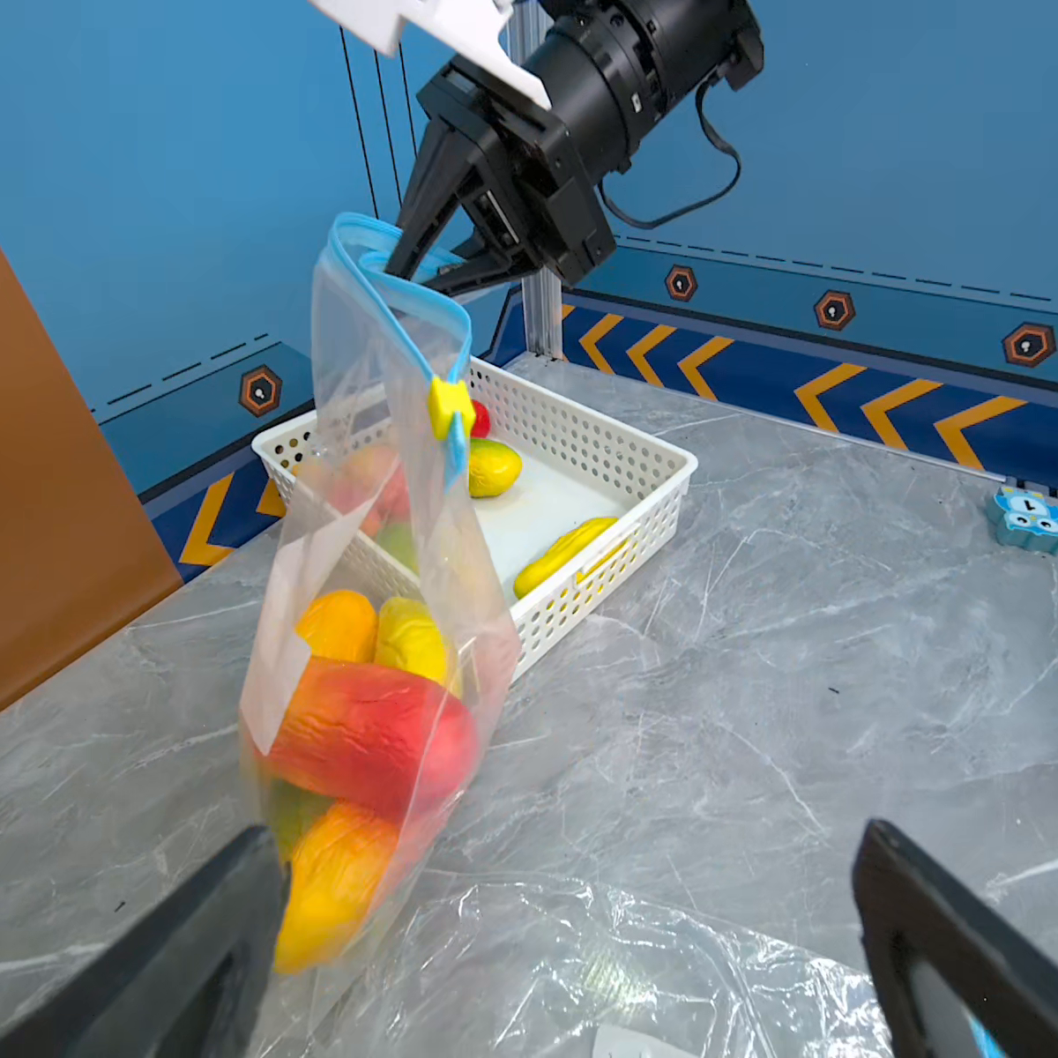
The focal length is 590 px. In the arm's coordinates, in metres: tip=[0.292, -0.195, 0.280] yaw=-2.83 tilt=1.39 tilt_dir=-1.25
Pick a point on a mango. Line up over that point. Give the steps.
Mango: pixel (339, 861)
Where the gripper would land: below the image
Offset right in the image ~ -0.106 m
Offset up in the image ~ 0.077 m
Image right, in the arm's axes = (cos(yaw), sin(yaw)) = (cos(-2.83), sin(-2.83)) = (-0.952, -0.307)
Image up, in the arm's axes = (-sin(yaw), cos(yaw)) = (0.307, -0.952)
Move = offset right * image right + offset up * image up = -0.106 * (-0.952, -0.307) + 0.077 * (0.307, -0.952) = (0.125, -0.041) m
New position = tip + move = (0.292, -0.195) + (0.125, -0.041) = (0.417, -0.236) m
Distance to move = sqrt(0.125**2 + (-0.041)**2) = 0.132 m
Lined up before the move (within 0.02 m)? 0.132 >= 0.02, so no
